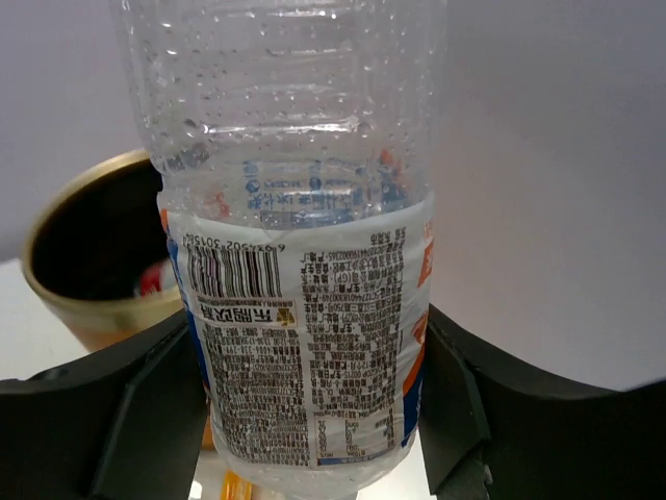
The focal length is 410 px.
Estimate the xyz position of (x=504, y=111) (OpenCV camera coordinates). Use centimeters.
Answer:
(13.5, -11.4, 31.9)

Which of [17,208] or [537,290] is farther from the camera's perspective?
[17,208]

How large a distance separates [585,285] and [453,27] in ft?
0.765

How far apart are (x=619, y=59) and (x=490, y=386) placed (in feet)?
0.831

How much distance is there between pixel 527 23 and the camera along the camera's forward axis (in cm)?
27.4

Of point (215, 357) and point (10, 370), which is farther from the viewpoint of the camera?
point (10, 370)

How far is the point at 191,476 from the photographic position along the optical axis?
0.111 meters

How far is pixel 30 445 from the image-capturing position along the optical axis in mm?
55

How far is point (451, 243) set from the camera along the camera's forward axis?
0.456m

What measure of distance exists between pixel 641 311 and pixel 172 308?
33.5 centimetres

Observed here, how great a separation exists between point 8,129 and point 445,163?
67.9 centimetres

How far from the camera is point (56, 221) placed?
0.385m

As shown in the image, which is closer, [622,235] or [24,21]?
[622,235]

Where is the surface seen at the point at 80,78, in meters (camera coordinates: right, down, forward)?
(-0.405, -0.285, 0.646)

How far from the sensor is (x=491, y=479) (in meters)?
0.070

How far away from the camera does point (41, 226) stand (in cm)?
36.7

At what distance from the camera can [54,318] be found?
61.1cm

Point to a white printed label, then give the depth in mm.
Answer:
[303,345], 85 mm
